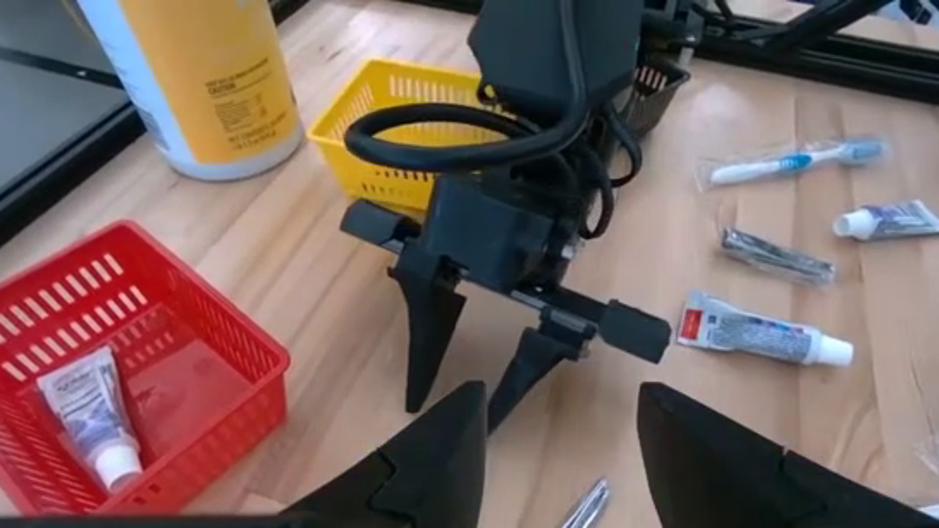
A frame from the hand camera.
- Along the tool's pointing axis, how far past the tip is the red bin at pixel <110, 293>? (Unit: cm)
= 20.8
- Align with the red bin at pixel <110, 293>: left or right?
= left
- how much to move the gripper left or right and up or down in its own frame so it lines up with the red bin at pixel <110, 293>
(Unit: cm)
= 24.6 left, 4.2 down
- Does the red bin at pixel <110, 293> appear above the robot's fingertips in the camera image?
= yes
